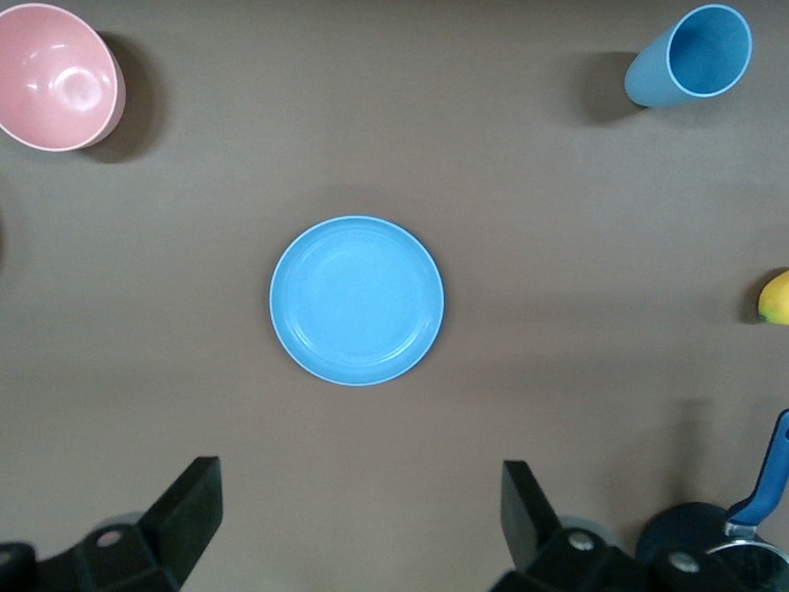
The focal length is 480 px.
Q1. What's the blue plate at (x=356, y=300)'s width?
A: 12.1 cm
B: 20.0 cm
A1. B

